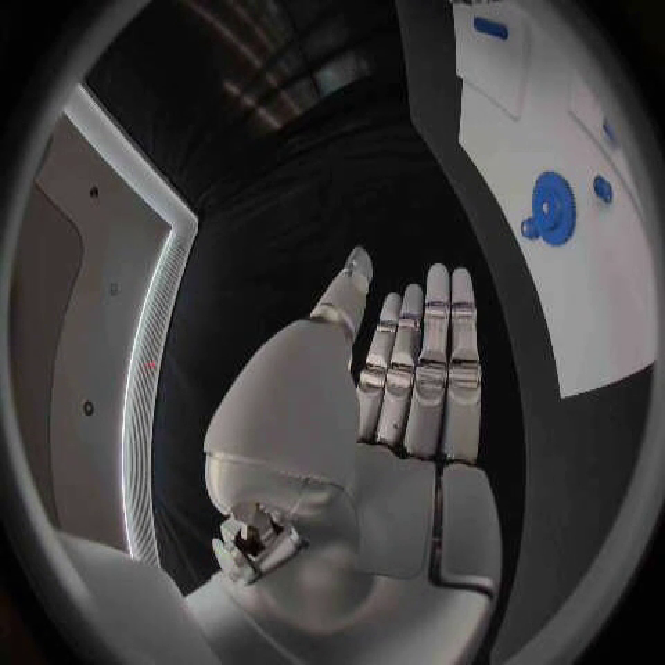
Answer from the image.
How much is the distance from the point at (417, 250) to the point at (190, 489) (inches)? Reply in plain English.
The point at (417, 250) and the point at (190, 489) are 54.0 inches apart.
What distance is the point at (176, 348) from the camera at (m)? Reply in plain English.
Relative to the camera, the point at (176, 348) sits at a depth of 0.987 metres.
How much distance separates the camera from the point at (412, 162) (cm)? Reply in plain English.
The depth of the point at (412, 162) is 66.5 centimetres.
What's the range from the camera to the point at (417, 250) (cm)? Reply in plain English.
The distance from the camera to the point at (417, 250) is 56.7 centimetres.
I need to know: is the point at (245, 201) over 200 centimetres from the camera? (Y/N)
N.
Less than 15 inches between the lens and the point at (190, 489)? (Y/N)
N.
